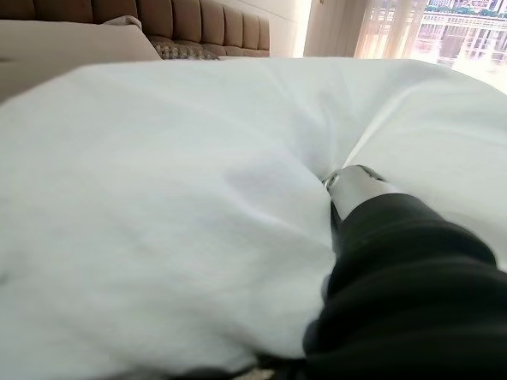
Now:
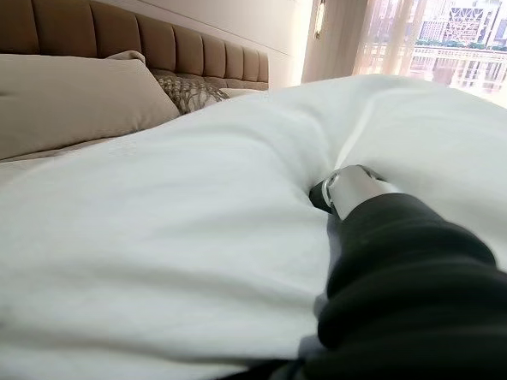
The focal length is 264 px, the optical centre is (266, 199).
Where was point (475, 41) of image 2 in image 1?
[487, 8]
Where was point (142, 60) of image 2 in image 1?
[139, 25]
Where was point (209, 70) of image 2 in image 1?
[207, 37]
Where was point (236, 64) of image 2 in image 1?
[236, 30]
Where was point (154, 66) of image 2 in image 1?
[151, 32]
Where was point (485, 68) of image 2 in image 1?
[495, 38]
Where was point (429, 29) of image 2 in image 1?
out of view
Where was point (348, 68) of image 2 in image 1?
[353, 35]
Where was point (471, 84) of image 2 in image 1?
[480, 54]
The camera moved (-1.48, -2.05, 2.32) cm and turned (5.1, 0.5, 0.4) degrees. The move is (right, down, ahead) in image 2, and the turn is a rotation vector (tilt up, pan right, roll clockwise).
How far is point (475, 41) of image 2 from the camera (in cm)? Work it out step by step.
In image 1: (487, 8)
Lens distortion: small
With the camera's turn undone = (487, 8) rotated by (-5.1, -0.5, -0.4) degrees = (470, 41)
Parallax in x = 470 - 475 = -5 px, too small to triangulate
Estimated depth: about 184.9 cm
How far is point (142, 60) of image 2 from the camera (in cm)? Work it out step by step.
In image 1: (139, 25)
Lens distortion: small
With the camera's turn undone = (139, 25) rotated by (-5.1, -0.5, -0.4) degrees = (142, 57)
Parallax in y = 57 - 60 = -3 px, too small to triangulate
Estimated depth: about 109.3 cm
